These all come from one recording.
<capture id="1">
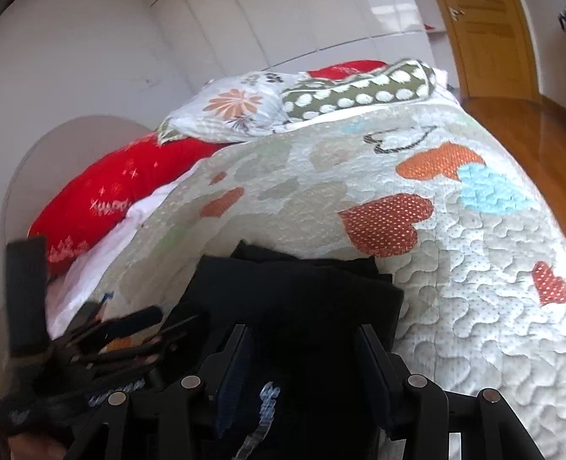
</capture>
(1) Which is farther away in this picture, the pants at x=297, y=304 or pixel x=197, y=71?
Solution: Between the pants at x=297, y=304 and pixel x=197, y=71, the object deeper in the scene is pixel x=197, y=71.
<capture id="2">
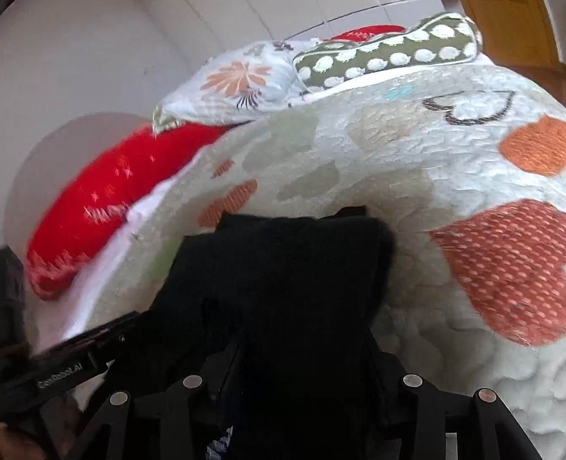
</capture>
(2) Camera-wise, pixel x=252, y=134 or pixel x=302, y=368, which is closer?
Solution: From the camera's viewpoint, the closer of pixel x=252, y=134 and pixel x=302, y=368 is pixel x=302, y=368.
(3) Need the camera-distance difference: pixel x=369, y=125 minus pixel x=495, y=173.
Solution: Depth-wise, pixel x=369, y=125 exceeds pixel x=495, y=173 by 14.6 cm.
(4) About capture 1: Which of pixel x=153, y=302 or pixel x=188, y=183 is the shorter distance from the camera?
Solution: Of the two, pixel x=153, y=302 and pixel x=188, y=183, the one nearest the camera is pixel x=153, y=302.
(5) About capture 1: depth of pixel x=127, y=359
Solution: The depth at pixel x=127, y=359 is 12.2 cm.
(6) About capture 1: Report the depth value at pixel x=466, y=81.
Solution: The range from the camera to pixel x=466, y=81 is 178.7 cm.
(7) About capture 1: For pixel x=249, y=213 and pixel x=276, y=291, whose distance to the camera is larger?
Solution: Between pixel x=249, y=213 and pixel x=276, y=291, the one lying at greater depth is pixel x=249, y=213.
